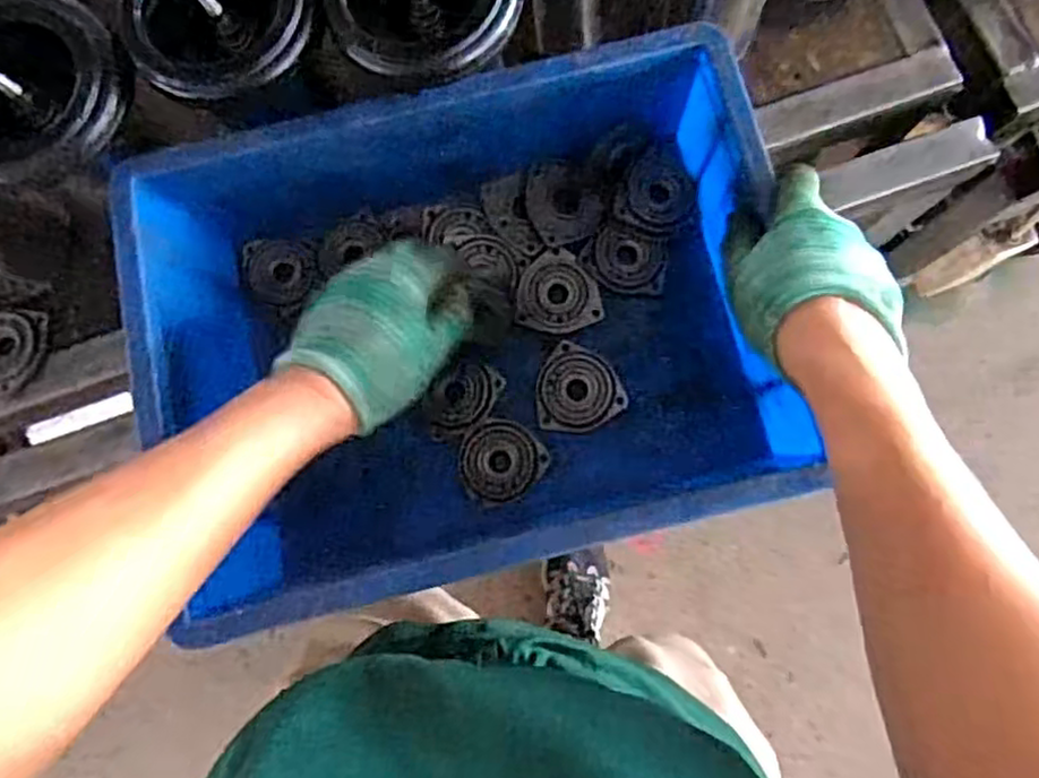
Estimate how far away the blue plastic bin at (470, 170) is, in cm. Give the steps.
Edge pixels: (124, 344), (771, 187)
Real size ≈ 45.3 cm
Apparent size = √((771 - 124)² + (344 - 187)²) = 666 px
Focal length ≈ 770 px
Depth = focal length × real size / apparent size = 770 × 45.3 / 666 = 52.4 cm
